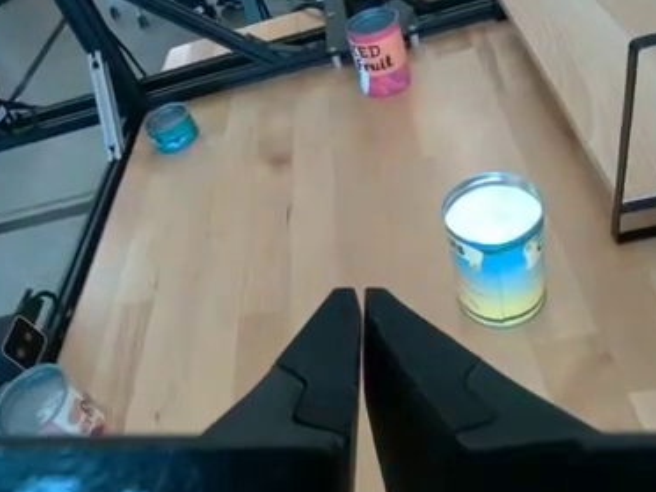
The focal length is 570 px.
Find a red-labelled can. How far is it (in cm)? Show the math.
Location: (379, 51)
Endpoints: (369, 9), (389, 94)
Span in pixels = √((389 − 369)² + (94 − 9)²) = 87 px
Physical span ≈ 10.3 cm
Depth = focal length × physical span / span in pixels = 570 × 10.3 / 87 = 67.5 cm
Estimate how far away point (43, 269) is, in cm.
204.7
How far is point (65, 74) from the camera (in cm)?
319.3
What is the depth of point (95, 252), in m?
0.653
